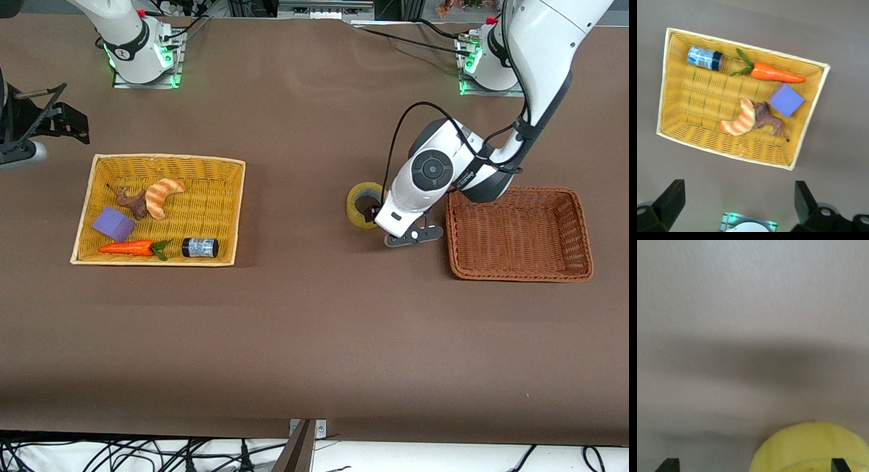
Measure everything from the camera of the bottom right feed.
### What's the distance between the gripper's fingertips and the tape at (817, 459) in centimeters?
3.9 cm.

